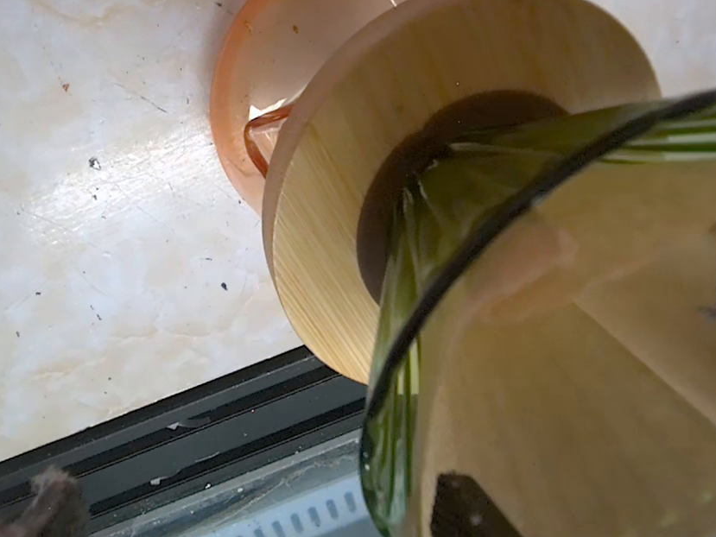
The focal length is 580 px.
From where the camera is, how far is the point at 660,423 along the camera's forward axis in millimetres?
143

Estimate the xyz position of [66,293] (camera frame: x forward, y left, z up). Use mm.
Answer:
(227, 122, -9)

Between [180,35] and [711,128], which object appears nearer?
[711,128]

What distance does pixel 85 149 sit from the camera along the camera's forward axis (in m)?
0.198

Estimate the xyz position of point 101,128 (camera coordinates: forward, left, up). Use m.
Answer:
(0.196, 0.095, 0.048)

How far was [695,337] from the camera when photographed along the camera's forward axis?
13.8cm

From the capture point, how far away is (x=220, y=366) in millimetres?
276

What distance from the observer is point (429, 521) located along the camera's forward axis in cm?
10.7

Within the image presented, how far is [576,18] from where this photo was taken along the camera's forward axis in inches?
5.03

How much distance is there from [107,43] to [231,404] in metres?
0.177

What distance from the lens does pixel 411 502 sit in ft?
0.338

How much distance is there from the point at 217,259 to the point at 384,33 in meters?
0.150

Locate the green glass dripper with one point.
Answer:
(408, 242)

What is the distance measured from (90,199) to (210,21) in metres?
0.079

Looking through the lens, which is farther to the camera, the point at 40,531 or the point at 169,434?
the point at 169,434

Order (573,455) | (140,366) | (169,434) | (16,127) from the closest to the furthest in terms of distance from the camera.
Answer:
(573,455)
(16,127)
(140,366)
(169,434)

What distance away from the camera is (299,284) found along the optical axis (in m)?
0.138

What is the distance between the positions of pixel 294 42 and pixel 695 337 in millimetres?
141
